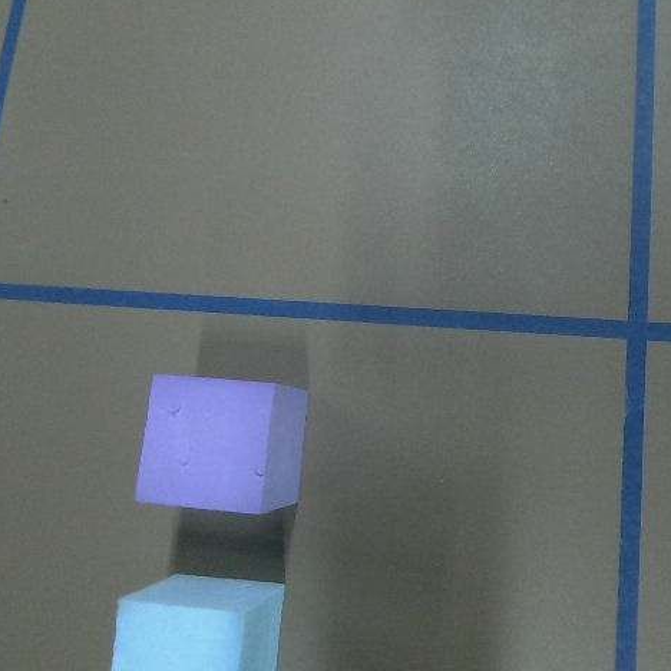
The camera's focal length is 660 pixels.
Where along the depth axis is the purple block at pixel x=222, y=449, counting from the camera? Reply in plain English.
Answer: The purple block at pixel x=222, y=449 sits about 30.9 cm away.
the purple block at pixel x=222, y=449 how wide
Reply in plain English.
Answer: Just about 7.9 cm.
